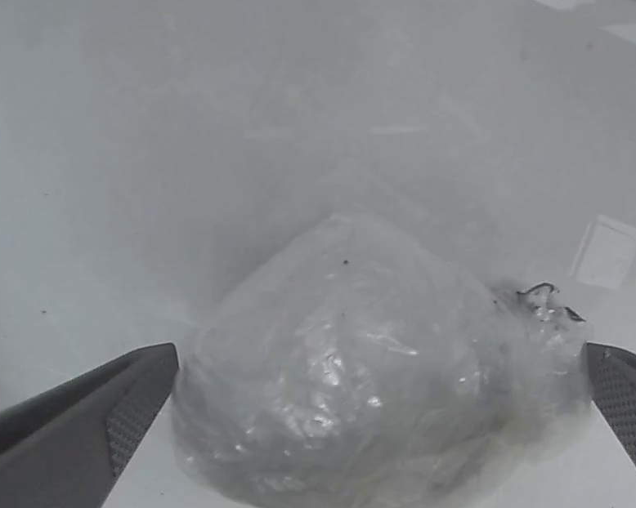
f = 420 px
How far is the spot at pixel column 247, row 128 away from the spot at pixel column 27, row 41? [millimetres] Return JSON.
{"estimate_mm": 69}
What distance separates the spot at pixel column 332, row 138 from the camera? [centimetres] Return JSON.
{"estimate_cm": 10.2}
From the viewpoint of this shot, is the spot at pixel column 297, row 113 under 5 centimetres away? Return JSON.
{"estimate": false}
